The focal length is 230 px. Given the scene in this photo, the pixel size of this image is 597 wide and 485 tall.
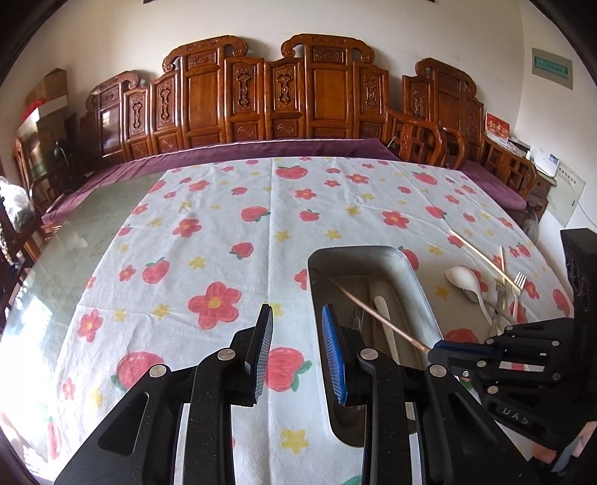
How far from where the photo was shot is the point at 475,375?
0.337ft

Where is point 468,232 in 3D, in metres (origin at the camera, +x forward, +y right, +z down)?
(0.386, 0.360, -0.046)

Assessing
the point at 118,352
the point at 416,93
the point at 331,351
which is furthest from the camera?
the point at 416,93

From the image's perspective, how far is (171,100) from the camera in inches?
37.86

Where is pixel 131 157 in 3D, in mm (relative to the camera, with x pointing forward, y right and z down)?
(1091, -1070, -617)

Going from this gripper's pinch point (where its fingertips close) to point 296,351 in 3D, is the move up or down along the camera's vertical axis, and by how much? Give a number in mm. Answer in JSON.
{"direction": "down", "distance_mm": 69}

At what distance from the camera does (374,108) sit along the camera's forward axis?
106.3cm

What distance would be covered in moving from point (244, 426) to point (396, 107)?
1532mm

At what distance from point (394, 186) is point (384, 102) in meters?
0.926

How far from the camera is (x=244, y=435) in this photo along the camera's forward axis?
160 millimetres

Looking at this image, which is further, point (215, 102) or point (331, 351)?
point (215, 102)

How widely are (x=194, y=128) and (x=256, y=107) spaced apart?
1.234ft

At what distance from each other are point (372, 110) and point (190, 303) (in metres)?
1.312

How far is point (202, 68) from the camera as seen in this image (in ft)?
2.892

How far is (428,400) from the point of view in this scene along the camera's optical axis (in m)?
0.057

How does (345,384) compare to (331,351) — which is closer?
(345,384)

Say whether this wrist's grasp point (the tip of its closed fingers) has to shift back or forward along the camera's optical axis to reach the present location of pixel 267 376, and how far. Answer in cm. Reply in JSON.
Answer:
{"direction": "forward", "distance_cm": 7.6}

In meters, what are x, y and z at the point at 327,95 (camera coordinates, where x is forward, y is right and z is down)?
(1.027, 0.162, -0.864)

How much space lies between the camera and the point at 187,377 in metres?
0.070

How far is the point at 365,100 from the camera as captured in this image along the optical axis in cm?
103.9

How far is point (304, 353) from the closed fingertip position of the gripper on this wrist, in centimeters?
11.9

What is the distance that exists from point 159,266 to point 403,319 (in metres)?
0.357

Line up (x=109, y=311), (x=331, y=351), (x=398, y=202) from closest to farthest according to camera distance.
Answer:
(x=331, y=351), (x=109, y=311), (x=398, y=202)

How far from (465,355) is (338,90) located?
1.321 metres

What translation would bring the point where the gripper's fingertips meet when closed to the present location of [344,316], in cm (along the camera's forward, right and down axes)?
(12.7, 5.4, 3.9)

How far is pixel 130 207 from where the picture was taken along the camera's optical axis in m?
0.448

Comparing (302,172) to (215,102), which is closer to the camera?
(302,172)
